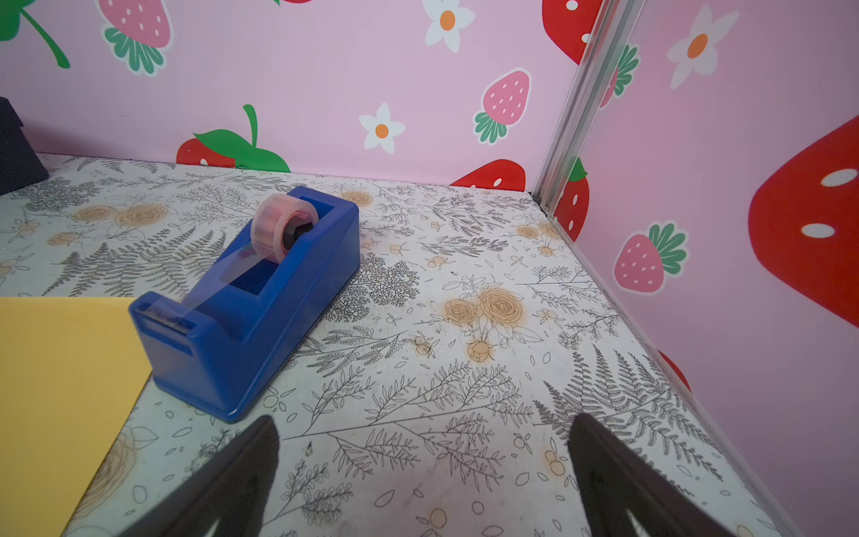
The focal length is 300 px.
1. Is the horizontal gap from the blue tape dispenser seen at (219, 340) to the right edge bigger than half the image width?
yes
2. In a per-half count of items, which half's total, left or right, does the blue tape dispenser seen at (219, 340) add to?
left
